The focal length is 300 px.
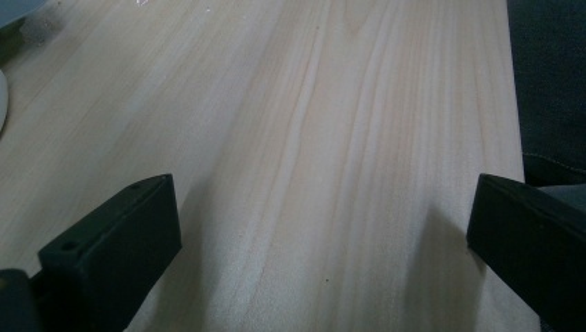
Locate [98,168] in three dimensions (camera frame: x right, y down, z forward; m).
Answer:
(-0.072, 0.001, 0.110)

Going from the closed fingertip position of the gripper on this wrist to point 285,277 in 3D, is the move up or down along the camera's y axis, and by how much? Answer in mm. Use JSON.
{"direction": "down", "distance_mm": 27}

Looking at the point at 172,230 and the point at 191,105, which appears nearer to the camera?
the point at 172,230

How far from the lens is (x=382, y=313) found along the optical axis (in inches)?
3.53

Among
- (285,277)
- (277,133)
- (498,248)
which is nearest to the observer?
(498,248)

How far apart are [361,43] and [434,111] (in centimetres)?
4.7

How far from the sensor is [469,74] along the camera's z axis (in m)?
0.133

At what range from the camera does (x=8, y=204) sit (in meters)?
0.103

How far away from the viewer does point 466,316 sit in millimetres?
90

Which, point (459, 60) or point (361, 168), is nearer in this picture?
point (361, 168)

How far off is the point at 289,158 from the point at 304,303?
0.050m

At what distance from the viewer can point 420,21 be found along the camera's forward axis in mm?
148

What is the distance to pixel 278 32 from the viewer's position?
5.61 inches

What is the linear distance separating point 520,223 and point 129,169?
0.119 m

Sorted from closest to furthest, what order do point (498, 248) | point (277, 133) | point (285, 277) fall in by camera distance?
point (498, 248), point (285, 277), point (277, 133)

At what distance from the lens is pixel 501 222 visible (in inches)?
2.80

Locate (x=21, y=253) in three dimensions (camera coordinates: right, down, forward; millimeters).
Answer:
(-87, 28, 96)

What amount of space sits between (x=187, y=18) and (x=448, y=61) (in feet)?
0.412

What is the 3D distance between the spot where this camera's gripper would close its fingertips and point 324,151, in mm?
13

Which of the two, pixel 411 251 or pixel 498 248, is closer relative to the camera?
pixel 498 248

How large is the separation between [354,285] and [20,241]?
0.358 ft

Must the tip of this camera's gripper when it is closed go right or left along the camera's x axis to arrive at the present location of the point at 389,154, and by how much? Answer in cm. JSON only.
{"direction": "right", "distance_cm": 2.7}

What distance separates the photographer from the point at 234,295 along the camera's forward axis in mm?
91

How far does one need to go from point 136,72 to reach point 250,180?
0.074m

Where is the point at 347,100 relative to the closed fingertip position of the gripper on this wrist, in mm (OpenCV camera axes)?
(13, -35, 12)

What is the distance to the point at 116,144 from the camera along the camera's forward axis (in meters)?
0.114

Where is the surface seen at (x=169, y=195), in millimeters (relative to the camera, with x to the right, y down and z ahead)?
(-33, 8, 79)
